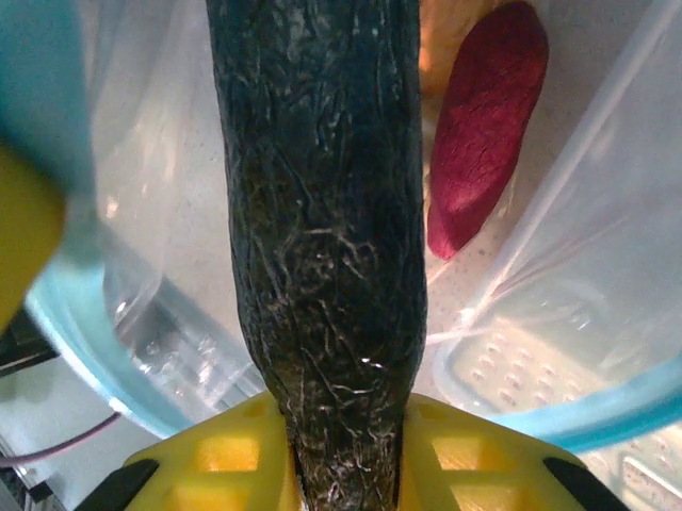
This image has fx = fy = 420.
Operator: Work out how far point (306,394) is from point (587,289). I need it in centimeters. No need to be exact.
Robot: Around 21 cm
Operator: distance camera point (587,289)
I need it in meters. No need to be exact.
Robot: Around 0.23 m
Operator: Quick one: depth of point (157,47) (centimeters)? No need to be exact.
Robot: Around 36 cm
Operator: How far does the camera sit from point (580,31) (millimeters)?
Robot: Around 206 mm
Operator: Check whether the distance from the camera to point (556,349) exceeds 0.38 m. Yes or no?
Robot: No
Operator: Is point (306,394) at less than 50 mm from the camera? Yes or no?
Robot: No
